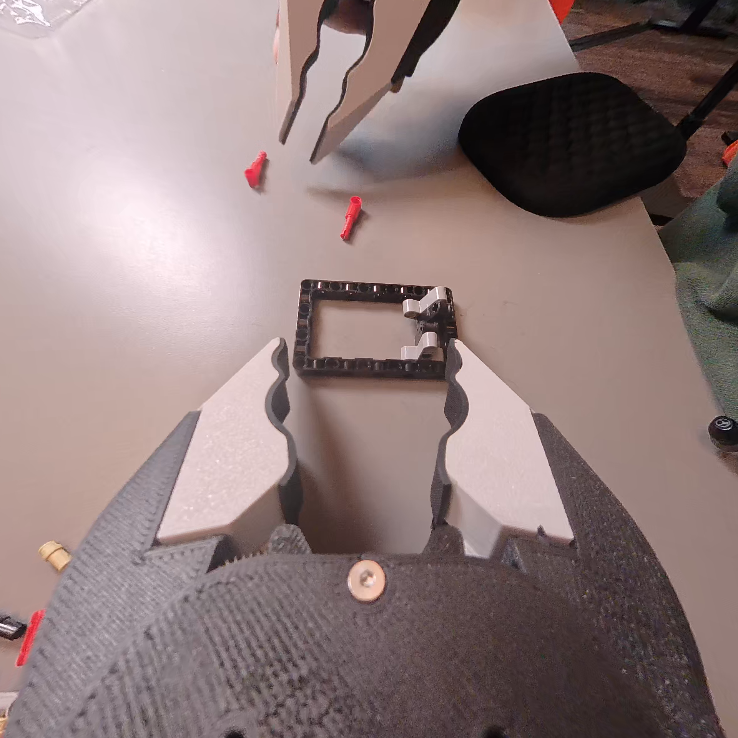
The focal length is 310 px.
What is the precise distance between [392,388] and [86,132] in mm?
276

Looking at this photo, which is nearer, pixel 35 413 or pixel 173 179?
pixel 35 413

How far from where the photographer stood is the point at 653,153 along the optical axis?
23.7 centimetres

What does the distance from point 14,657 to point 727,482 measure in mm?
321

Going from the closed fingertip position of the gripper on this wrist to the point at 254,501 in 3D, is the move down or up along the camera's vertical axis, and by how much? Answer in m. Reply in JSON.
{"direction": "down", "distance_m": 0.042}

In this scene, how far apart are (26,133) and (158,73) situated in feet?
0.352

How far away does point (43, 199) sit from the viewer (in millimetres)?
189

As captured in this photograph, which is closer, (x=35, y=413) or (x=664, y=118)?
(x=35, y=413)

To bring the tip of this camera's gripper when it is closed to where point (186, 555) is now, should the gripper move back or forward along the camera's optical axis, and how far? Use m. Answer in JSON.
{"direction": "back", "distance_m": 0.096}

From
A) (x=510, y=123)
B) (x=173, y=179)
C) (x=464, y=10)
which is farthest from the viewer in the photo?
(x=464, y=10)

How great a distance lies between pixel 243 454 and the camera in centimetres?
7.7

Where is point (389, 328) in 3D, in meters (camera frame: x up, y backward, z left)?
(0.023, -0.179, -0.012)

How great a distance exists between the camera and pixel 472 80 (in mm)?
290

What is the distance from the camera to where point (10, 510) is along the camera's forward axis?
0.127m

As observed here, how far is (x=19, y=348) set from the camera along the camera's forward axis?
0.153 metres

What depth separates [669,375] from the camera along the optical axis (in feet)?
0.606

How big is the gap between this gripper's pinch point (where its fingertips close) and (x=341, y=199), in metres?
0.122

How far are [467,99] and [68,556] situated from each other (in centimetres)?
40.6

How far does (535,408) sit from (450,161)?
0.654 feet

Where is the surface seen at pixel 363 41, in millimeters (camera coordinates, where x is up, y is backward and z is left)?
(314, -297, 5)

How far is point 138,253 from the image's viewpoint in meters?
0.181

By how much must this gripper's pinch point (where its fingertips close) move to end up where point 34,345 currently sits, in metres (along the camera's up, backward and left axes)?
(-0.003, -0.002, 0.167)

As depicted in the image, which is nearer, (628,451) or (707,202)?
(628,451)

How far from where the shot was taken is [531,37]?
0.334 m

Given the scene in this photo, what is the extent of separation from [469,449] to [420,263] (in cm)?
14.9

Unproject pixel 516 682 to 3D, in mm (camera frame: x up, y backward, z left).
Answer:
(-41, -40, -19)

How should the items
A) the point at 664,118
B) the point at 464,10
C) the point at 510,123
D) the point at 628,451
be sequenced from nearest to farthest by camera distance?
the point at 628,451 → the point at 510,123 → the point at 664,118 → the point at 464,10
